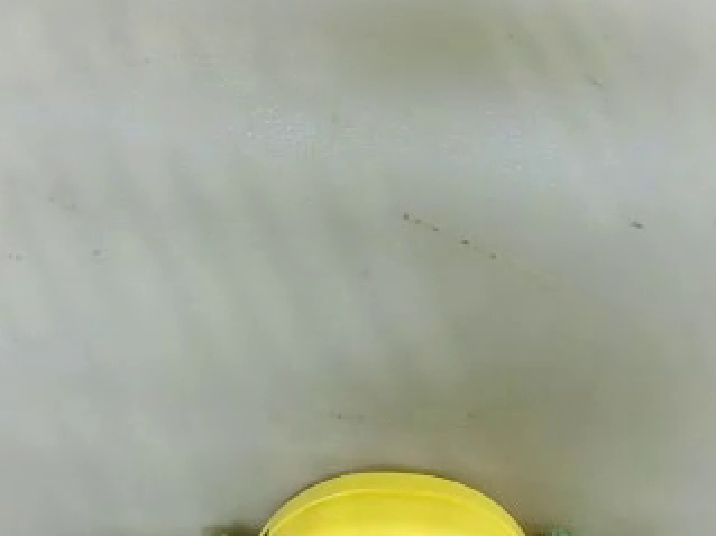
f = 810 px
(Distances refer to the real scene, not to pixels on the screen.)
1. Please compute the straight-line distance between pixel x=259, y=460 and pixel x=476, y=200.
around 2.4 inches
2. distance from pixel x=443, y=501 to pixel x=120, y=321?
around 2.6 inches
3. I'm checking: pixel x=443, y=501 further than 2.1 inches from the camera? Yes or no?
yes
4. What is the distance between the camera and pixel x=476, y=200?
around 5.3 inches
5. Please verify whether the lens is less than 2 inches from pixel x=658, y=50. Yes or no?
no
